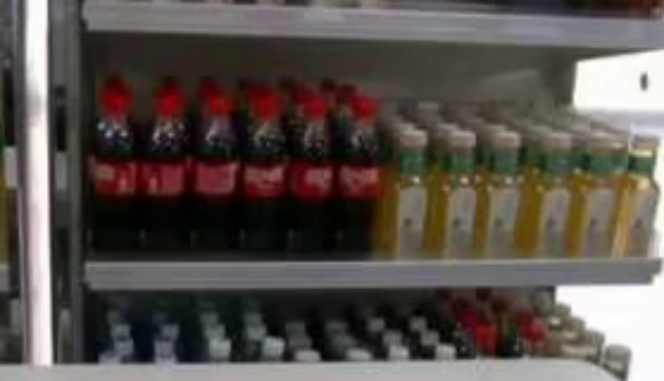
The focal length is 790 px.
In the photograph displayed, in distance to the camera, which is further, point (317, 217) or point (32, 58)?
point (317, 217)

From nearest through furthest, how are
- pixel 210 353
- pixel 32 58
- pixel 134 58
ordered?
1. pixel 32 58
2. pixel 210 353
3. pixel 134 58

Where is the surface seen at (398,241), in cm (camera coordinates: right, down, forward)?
(9.5, 7.8, 119.7)

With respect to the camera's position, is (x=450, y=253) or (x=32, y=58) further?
(x=450, y=253)

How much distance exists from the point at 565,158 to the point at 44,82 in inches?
29.87

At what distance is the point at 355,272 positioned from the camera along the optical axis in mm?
1162

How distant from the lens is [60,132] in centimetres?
100.5

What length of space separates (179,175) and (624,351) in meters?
0.766

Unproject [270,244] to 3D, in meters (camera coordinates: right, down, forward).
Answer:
(-0.094, 0.080, 1.163)

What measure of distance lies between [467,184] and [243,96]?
364mm

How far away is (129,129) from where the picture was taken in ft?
3.574

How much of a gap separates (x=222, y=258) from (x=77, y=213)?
0.717 ft

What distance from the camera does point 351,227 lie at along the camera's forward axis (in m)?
1.192

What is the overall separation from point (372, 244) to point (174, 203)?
0.307 metres

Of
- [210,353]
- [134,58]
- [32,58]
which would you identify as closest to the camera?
[32,58]

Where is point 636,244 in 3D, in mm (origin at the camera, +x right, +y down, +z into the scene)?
(465, 87, 1296)

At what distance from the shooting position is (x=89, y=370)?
565 mm

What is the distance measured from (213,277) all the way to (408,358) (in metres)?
0.334

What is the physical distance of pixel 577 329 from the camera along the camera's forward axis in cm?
138.5

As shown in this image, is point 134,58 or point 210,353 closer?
point 210,353

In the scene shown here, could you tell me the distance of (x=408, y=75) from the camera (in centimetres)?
150.8

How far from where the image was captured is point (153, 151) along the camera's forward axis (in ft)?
3.599

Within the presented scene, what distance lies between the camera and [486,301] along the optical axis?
4.591 ft
